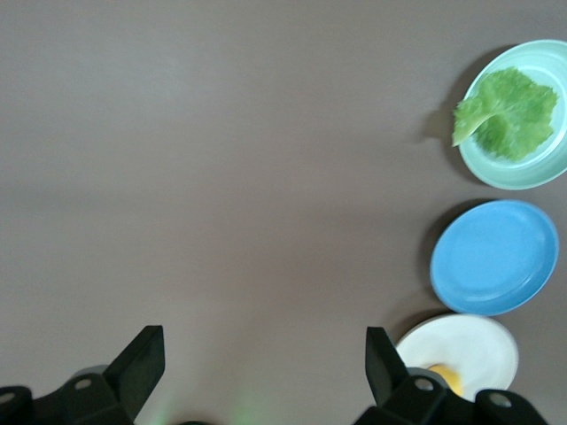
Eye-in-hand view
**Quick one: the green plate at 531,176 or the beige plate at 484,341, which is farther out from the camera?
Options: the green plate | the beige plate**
the beige plate

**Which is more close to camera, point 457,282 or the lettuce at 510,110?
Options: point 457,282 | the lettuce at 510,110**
the lettuce at 510,110

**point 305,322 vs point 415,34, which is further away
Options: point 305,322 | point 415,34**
point 305,322

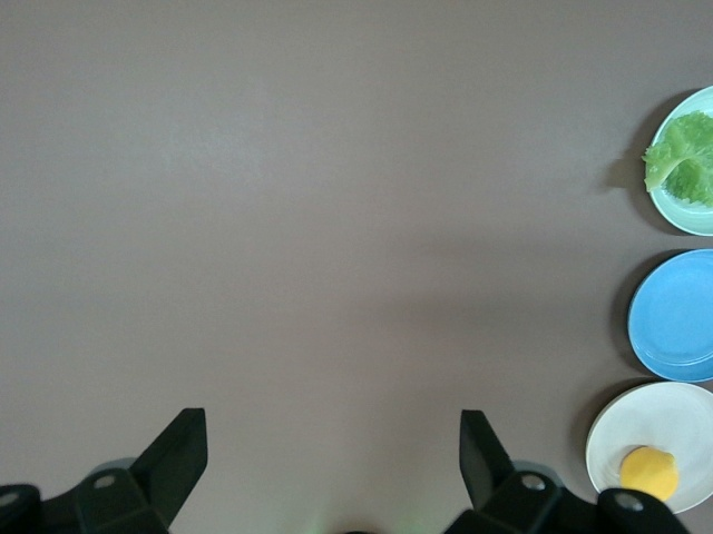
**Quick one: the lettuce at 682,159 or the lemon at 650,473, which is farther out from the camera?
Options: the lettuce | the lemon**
the lemon

